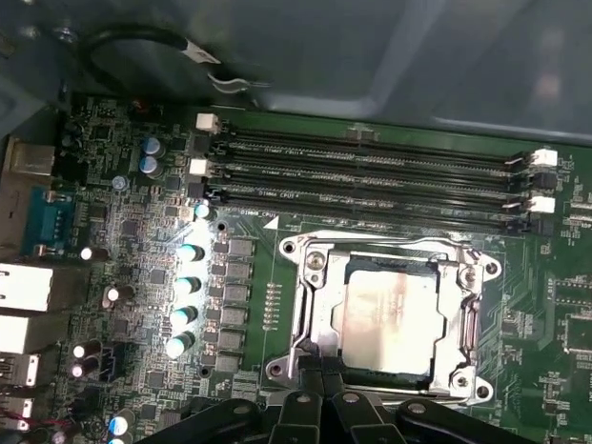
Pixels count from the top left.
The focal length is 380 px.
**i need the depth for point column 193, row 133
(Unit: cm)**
18.2 centimeters

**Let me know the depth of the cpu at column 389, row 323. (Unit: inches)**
6.5 inches

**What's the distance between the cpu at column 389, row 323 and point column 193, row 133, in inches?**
5.0 inches

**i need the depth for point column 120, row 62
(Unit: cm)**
14.7 centimeters

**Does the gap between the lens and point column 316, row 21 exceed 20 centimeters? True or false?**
false

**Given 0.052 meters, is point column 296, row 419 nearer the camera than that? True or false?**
false

